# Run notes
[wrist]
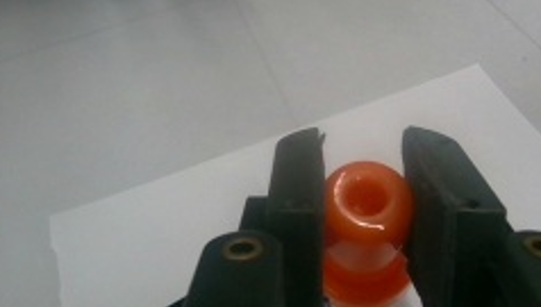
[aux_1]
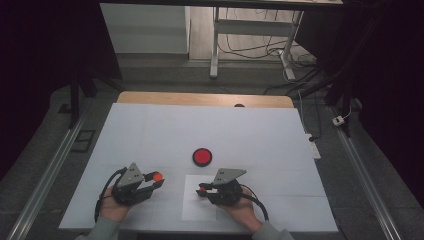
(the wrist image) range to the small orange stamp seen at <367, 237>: 8 cm.
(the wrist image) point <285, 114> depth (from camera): 17 cm.
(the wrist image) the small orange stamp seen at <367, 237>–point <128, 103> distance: 13 cm.
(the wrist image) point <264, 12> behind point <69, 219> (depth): 5 cm.
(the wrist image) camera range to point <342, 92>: 17 cm.
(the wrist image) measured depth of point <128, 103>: 19 cm.
